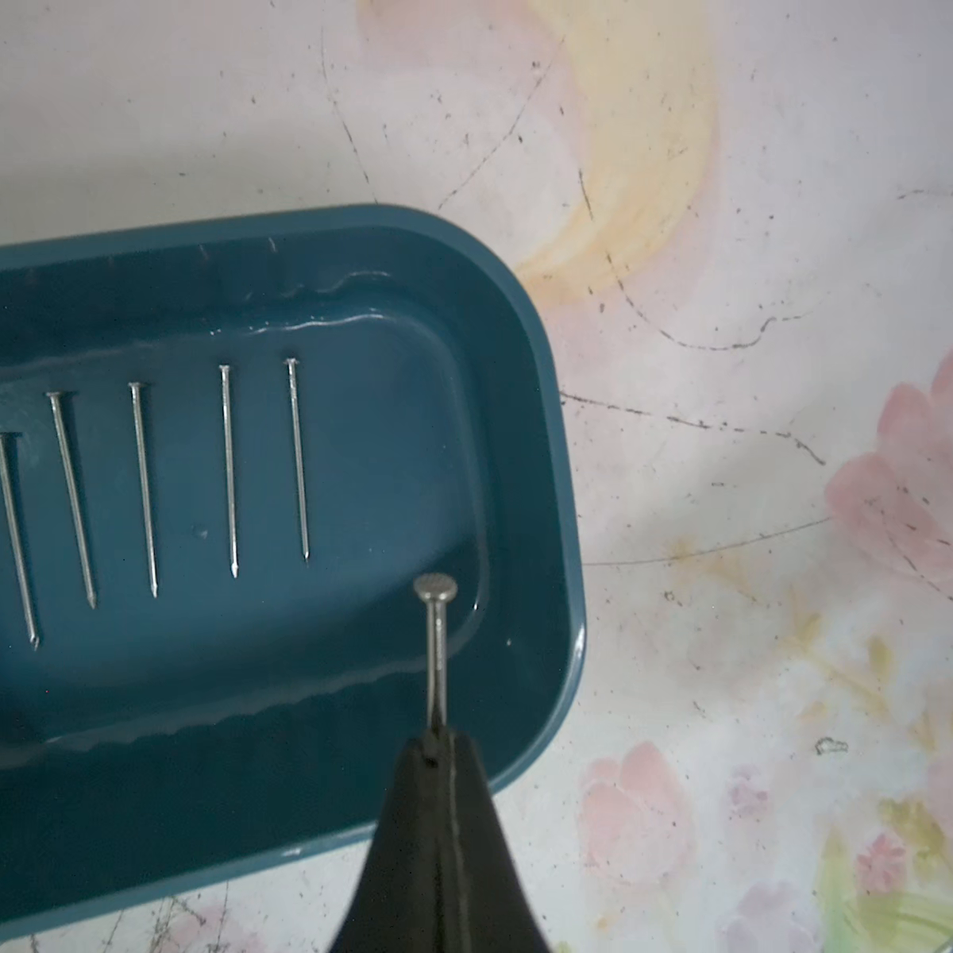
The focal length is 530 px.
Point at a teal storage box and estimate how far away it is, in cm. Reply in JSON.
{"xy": [533, 511], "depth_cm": 17.4}
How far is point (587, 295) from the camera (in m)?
0.216
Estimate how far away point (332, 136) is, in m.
0.197
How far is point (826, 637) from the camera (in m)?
0.247
